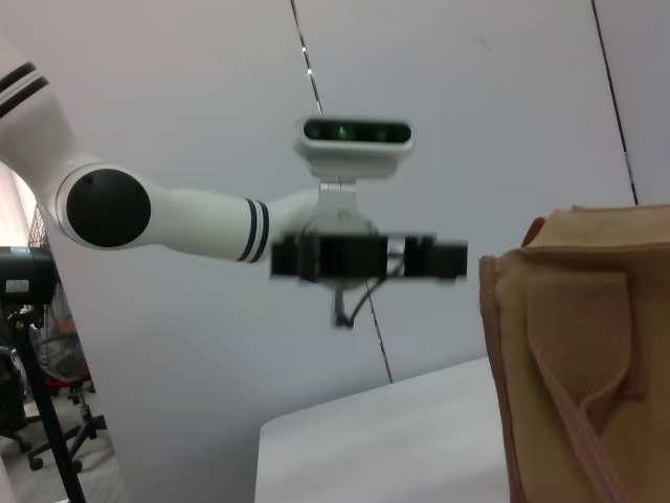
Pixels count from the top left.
What depth does the camera see the surface at column 347, row 25 at? Give it in inches. Number only.
Answer:
32.6
Range to the surface at column 325, row 483? Give it in inches. Number only.
Answer:
24.4
What distance separates the surface at column 227, row 300 from the surface at column 347, row 25? Give it in inches. Number only.
Answer:
15.5
